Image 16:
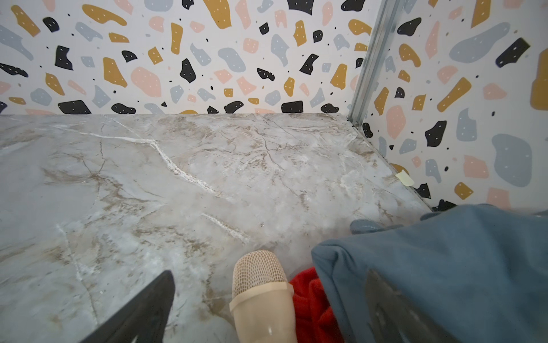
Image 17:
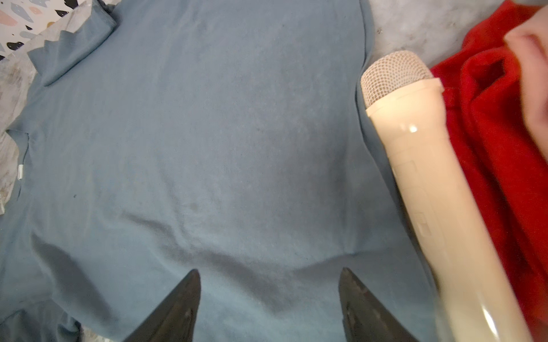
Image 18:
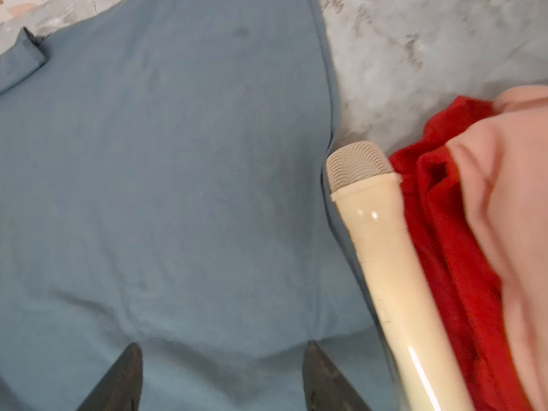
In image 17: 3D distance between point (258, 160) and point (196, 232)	3.9 in
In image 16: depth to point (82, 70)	15.4 in
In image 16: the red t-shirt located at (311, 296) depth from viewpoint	5.8 in
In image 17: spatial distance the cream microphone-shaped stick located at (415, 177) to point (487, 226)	2.1 in
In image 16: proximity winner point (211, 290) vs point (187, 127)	point (211, 290)
